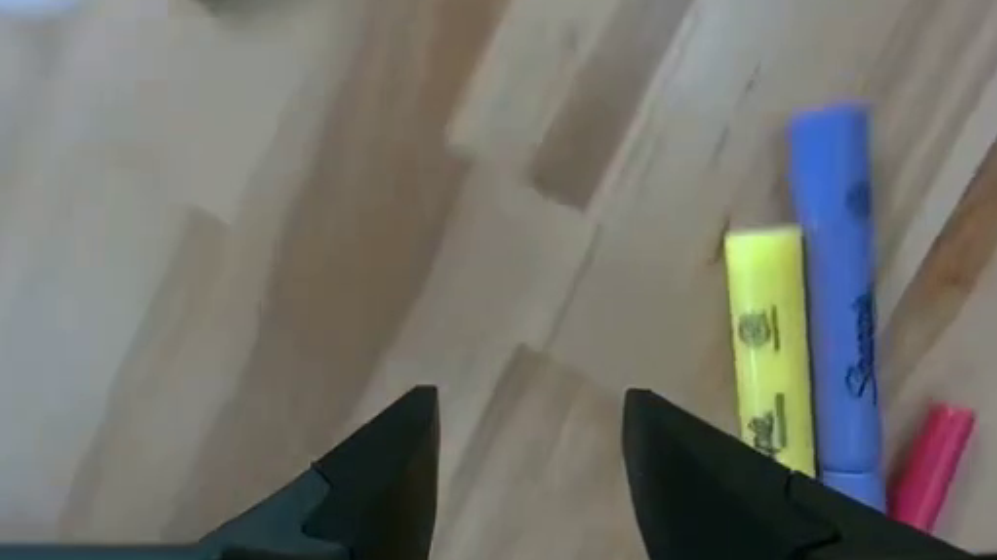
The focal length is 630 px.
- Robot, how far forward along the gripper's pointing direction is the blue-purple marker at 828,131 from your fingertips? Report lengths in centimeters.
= 6.5
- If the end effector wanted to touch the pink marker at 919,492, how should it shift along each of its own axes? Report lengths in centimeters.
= 10.7 right; 4.8 down; 4.6 forward
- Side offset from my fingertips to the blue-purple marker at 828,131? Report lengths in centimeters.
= 7.4 right
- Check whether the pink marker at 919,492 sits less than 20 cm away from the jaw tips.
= Yes
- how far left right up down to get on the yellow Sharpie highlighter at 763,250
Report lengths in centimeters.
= 5.9 right; 1.6 up
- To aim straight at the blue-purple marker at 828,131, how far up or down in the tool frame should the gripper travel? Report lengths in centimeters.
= 4.5 up
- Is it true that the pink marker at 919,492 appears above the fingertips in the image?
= No
